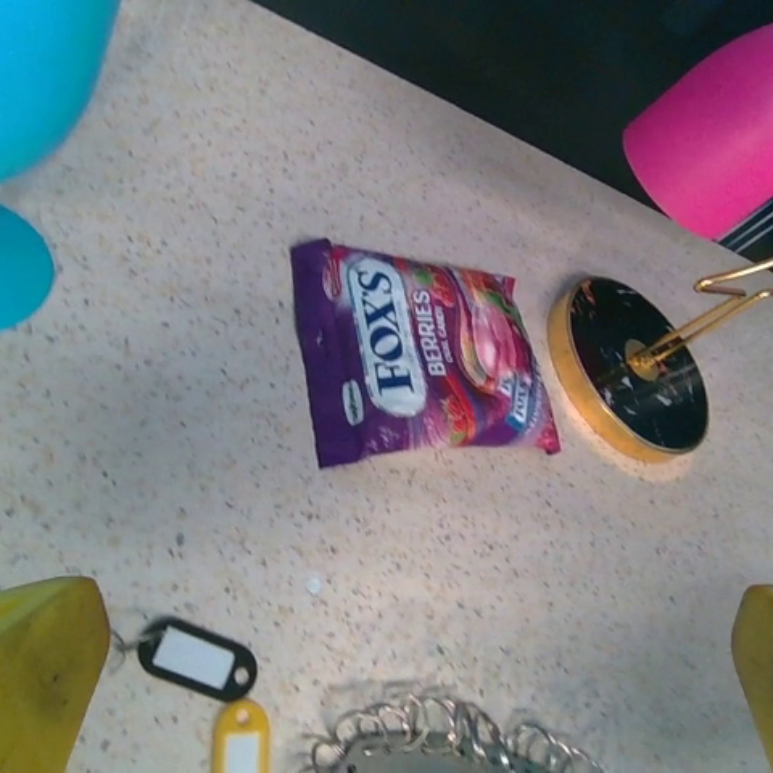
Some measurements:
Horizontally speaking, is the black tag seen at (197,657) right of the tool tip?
no
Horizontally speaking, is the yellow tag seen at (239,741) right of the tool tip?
no
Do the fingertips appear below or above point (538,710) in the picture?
above
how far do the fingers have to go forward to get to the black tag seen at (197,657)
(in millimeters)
103 millimeters
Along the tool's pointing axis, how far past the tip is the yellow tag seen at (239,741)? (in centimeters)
8.5 centimeters
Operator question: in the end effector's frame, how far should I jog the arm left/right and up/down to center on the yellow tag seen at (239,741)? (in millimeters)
69 millimeters left / 162 millimeters down
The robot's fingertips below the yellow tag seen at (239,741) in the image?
no
